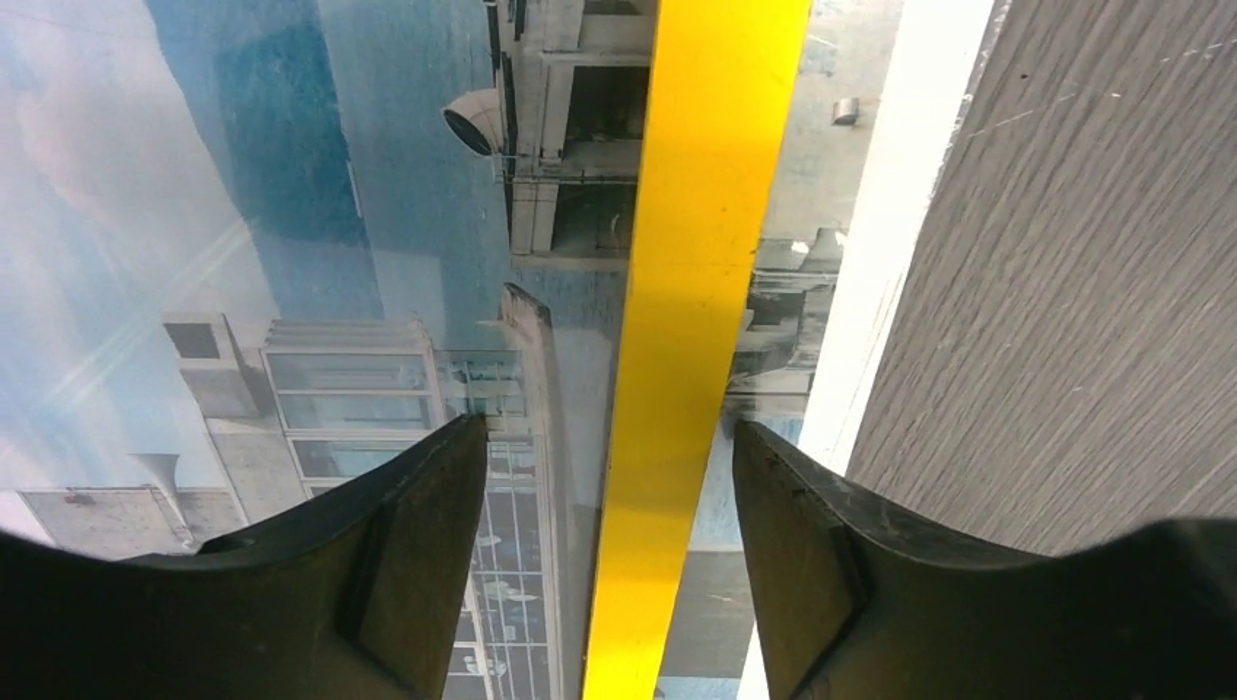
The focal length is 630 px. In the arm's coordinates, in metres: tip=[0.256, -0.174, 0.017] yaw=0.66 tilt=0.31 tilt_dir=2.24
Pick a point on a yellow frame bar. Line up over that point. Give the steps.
Yellow frame bar: pixel (728, 47)
Where the gripper would land: (607, 429)
Offset right in the picture ≈ 0.018 m
Offset up in the picture ≈ 0.085 m
Picture right, in the arm's axes = (cos(yaw), sin(yaw)) = (cos(0.66), sin(0.66)) = (0.790, 0.613)
Picture up, in the arm's axes = (-sin(yaw), cos(yaw)) = (-0.613, 0.790)
Move = offset right × picture right + offset up × picture up = 0.018 × (0.790, 0.613) + 0.085 × (-0.613, 0.790) = (-0.038, 0.078) m
New position = tip + move = (0.256, -0.174) + (-0.038, 0.078) = (0.218, -0.096) m
Distance to move = √((-0.038)² + 0.078²) = 0.087 m
Lined up already (within 0.02 m)? 0.087 ≥ 0.02, so no
